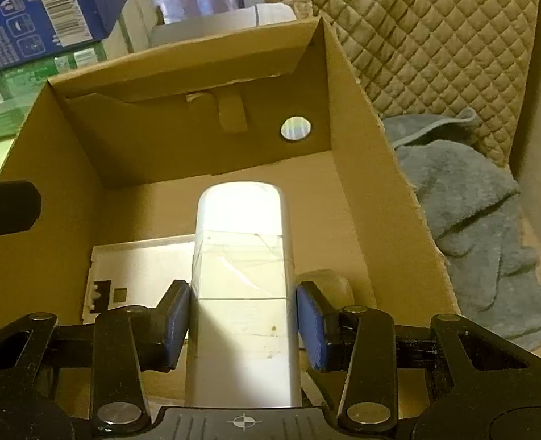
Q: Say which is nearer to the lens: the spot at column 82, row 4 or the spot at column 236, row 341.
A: spot at column 236, row 341
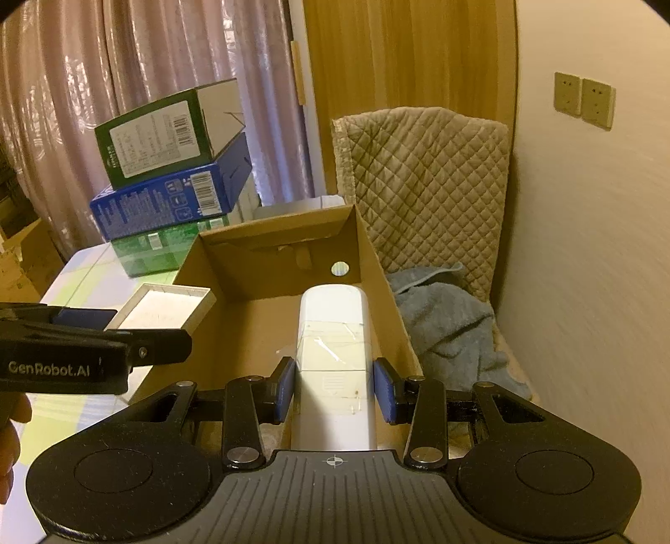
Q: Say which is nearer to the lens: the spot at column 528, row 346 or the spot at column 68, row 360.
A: spot at column 68, row 360
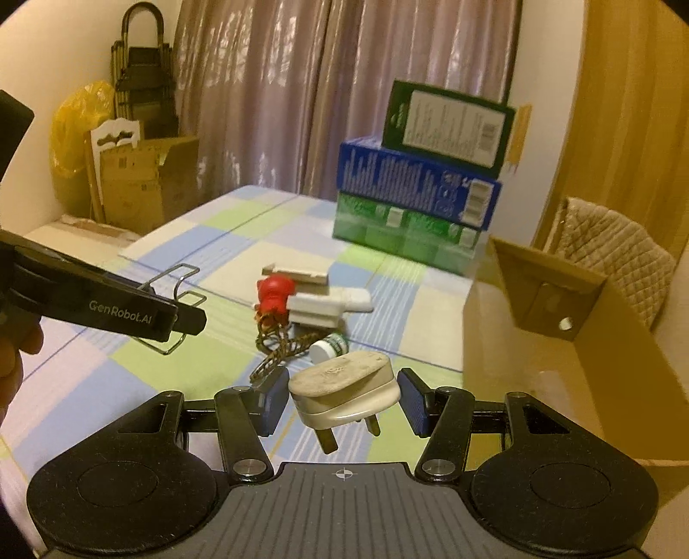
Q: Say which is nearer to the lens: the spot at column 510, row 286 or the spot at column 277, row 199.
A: spot at column 510, row 286
